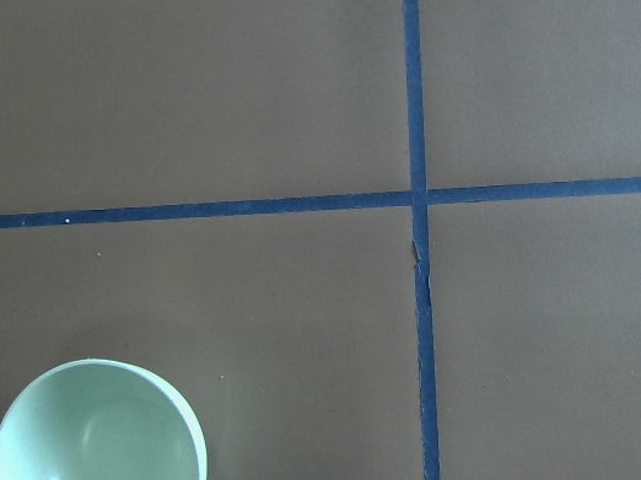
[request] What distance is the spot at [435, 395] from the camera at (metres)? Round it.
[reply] The depth is 0.37 m.
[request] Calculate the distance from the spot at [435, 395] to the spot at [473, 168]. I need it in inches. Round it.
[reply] I get 6 in.
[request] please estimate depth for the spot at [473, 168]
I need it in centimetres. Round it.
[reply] It's 38 cm away.
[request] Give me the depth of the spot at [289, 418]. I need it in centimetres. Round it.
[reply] I'd say 38 cm.
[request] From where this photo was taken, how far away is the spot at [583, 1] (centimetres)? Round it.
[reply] About 37 cm from the camera.
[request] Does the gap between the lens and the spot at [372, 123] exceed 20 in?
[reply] no
